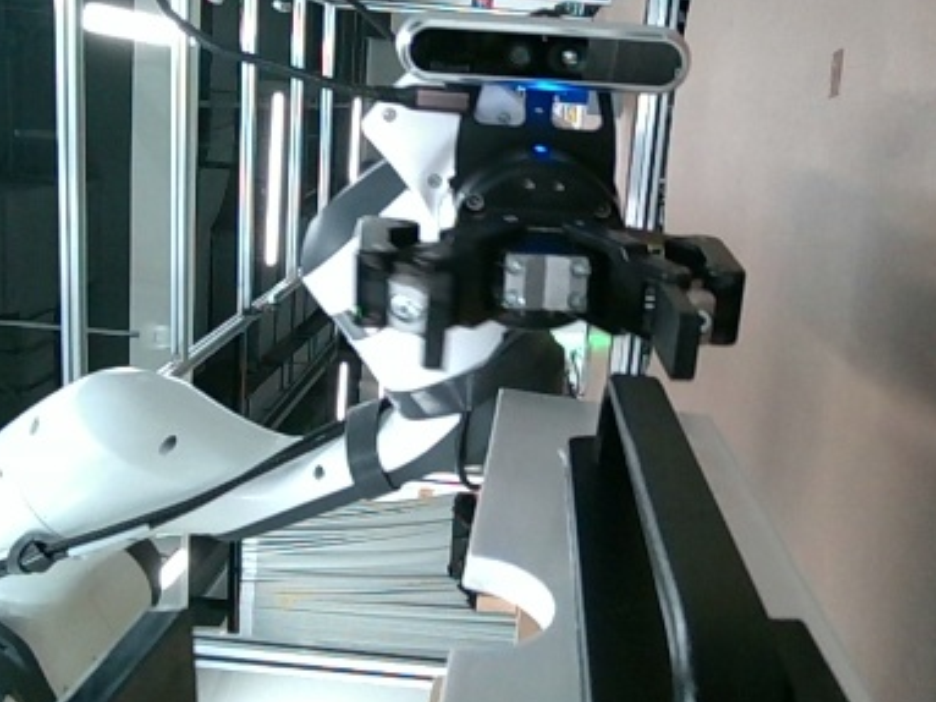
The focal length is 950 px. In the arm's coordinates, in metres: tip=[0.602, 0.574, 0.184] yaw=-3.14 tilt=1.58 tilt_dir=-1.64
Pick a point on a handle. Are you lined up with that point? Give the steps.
Handle: at (673, 607)
Where the gripper would land if lowered straight down: (594, 643)
Offset right in the image ≈ 0.016 m
Offset up in the image ≈ -0.022 m, ignoring height (the point only appears above the landing spot because of the viewpoint)
Image right, in the arm's axes = (cos(yaw), sin(yaw)) = (cos(-3.14), sin(-3.14)) = (-1.000, -0.002)
Image up, in the arm's axes = (-sin(yaw), cos(yaw)) = (0.002, -1.000)
Move = offset right · image right + offset up · image up = 0.016 · (-1.000, -0.002) + (-0.022) · (0.002, -1.000) = (-0.016, 0.022) m
Goal = tip + move = (0.602, 0.574) + (-0.016, 0.022) = (0.586, 0.596) m
Distance to move = √((-0.016)² + 0.022²) = 0.027 m
Lined up (within 0.02 m)? 0.027 ≥ 0.02, so no
